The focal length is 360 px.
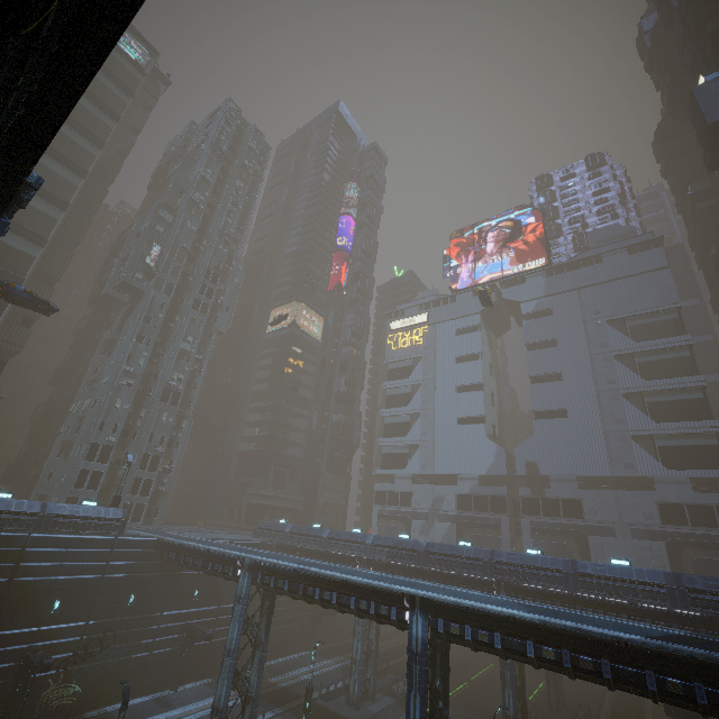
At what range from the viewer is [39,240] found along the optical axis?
143 feet

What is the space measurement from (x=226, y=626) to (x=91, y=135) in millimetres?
64869

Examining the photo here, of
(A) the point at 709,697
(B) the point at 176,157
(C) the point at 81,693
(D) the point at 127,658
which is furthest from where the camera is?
(B) the point at 176,157

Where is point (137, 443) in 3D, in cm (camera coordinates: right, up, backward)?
(-2926, -1104, -4741)

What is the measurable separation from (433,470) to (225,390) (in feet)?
142

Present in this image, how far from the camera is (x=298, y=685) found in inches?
1391

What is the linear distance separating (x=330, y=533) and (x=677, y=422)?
4598cm

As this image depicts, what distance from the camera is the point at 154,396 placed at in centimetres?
4956

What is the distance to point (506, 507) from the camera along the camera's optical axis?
54.0m

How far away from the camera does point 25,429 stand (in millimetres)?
72312

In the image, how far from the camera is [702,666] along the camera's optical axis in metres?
12.2

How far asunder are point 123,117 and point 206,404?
158 feet

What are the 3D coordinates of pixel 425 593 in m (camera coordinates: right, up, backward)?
(3.28, -11.71, -17.97)

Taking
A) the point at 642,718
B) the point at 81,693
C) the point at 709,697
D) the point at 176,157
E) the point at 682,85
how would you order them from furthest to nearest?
the point at 176,157, the point at 682,85, the point at 642,718, the point at 81,693, the point at 709,697

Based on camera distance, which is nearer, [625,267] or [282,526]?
[282,526]

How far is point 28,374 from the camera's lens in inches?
2972

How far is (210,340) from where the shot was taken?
5878 cm

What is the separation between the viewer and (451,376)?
6788 centimetres

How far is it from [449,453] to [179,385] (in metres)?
44.6

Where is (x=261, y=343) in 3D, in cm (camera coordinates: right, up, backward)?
(-2140, 355, -7825)

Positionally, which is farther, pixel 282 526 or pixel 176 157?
pixel 176 157

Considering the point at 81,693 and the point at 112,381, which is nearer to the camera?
the point at 81,693

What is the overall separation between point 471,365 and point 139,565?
55615mm
